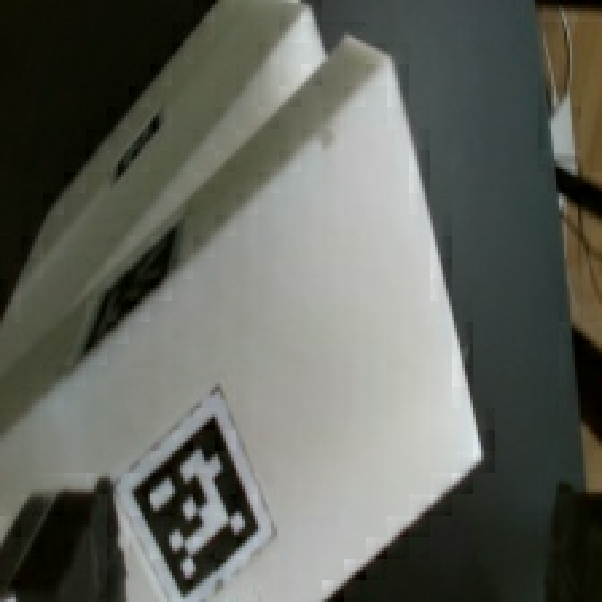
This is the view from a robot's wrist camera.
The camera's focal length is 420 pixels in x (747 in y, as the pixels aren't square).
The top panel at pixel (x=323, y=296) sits 8.5cm from the camera.
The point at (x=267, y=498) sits 9.3cm from the camera.
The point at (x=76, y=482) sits 8.7cm from the camera.
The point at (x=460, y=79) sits 29.2cm from the camera.
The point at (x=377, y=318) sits 8.8cm from the camera.
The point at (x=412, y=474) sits 9.7cm from the camera.
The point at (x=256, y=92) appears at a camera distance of 11.9cm.
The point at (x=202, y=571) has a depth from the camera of 9.5cm.
